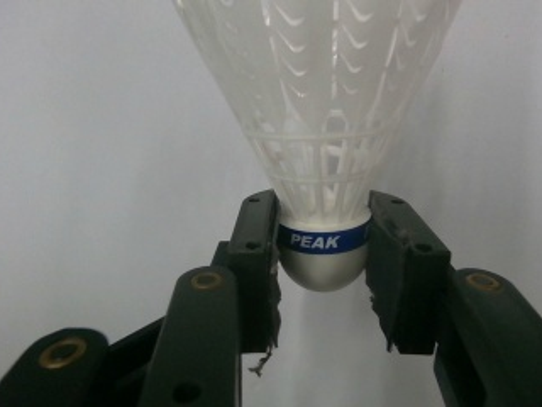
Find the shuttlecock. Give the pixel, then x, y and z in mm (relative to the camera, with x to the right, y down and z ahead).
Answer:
(320, 128), at (10, -14, 70)

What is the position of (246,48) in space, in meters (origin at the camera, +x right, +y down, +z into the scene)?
(-0.004, -0.027, 0.064)

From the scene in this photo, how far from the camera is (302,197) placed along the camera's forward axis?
0.081m

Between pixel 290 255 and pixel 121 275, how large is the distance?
0.345 ft

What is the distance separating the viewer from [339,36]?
60 mm

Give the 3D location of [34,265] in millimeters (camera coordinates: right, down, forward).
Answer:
(-105, 28, 167)

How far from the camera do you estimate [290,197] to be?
8.2cm

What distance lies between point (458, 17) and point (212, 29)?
14.3 centimetres

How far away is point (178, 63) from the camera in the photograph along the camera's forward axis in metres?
0.168

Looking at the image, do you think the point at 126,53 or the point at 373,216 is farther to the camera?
the point at 126,53

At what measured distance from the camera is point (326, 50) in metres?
0.061

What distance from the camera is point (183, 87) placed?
0.167 metres

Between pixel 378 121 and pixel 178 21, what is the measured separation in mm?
133

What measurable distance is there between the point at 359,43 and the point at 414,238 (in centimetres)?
4.1

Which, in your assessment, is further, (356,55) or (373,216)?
(373,216)

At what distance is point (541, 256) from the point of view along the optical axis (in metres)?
0.151

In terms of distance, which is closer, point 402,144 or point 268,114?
point 268,114

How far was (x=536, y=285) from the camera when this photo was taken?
0.493 feet
